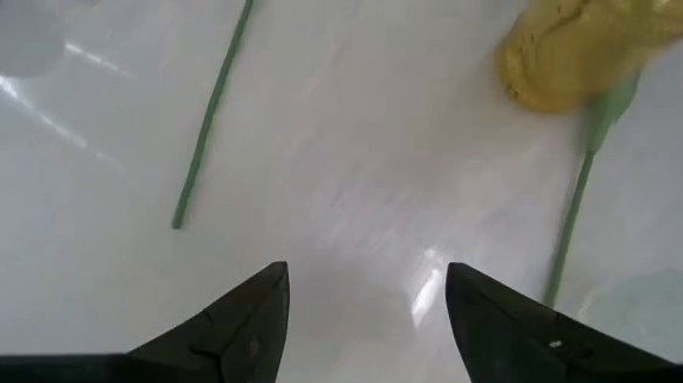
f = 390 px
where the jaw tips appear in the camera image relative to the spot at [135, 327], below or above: above
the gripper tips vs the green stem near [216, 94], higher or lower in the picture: lower
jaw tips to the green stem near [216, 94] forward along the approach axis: 14.1 centimeters
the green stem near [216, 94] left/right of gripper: left
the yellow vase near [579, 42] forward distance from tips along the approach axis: 10.4 centimeters
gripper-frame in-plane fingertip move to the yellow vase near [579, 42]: 10.7 centimeters right, then 6.9 centimeters up
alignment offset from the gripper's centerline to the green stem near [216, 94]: 7.9 centimeters left, then 4.3 centimeters up
